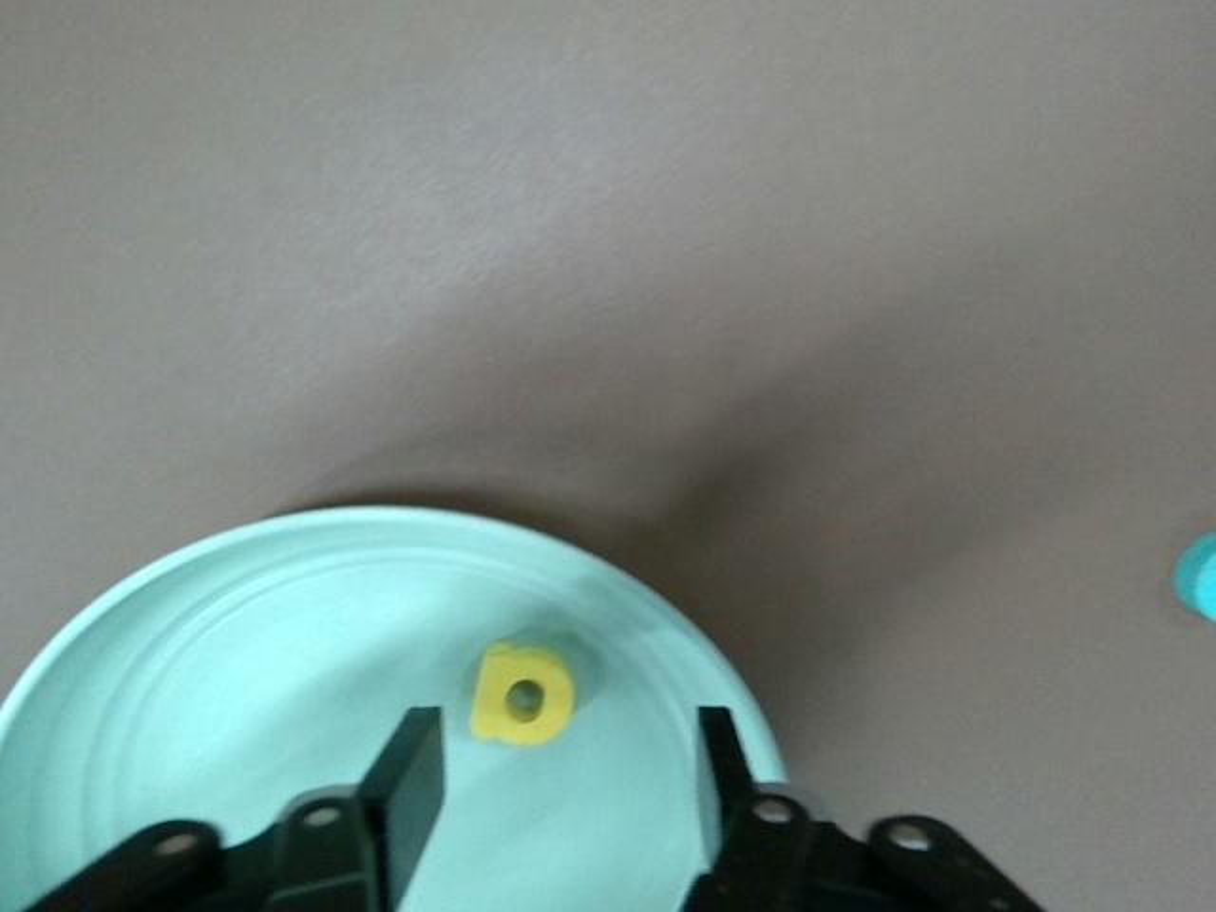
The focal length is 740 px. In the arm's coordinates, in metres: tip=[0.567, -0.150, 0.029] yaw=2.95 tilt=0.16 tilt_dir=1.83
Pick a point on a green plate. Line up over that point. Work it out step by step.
Green plate: pixel (228, 645)
Spot straight below the gripper: (566, 694)
Error right in the image ≈ -0.082 m
Error up in the image ≈ 0.016 m
Image right, in the arm's axes = (cos(yaw), sin(yaw)) = (cos(2.95), sin(2.95)) = (-0.982, 0.190)
Image up, in the arm's axes = (-sin(yaw), cos(yaw)) = (-0.190, -0.982)
Move = error right · image right + error up · image up = -0.082 · (-0.982, 0.190) + 0.016 · (-0.190, -0.982) = (0.077, -0.031) m
New position = tip + move = (0.567, -0.150) + (0.077, -0.031) = (0.644, -0.181) m
Length of the move = √(0.077² + (-0.031)²) = 0.083 m
Already lined up (within 0.02 m)? 0.083 ≥ 0.02, so no
